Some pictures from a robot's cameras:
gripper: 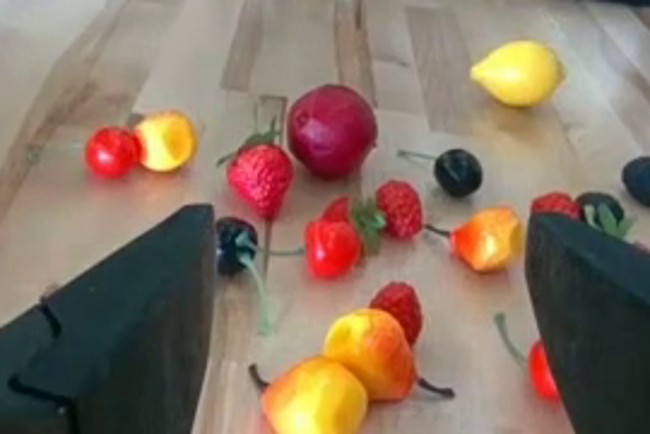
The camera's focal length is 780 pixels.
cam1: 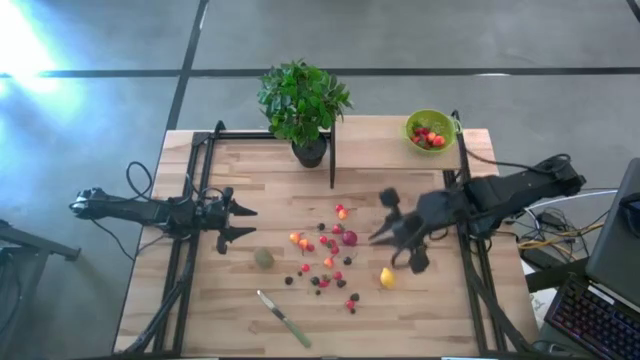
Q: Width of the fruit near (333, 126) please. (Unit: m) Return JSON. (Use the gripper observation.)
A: {"answer_m": 0.047}
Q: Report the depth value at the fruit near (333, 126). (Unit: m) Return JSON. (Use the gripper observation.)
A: {"answer_m": 0.404}
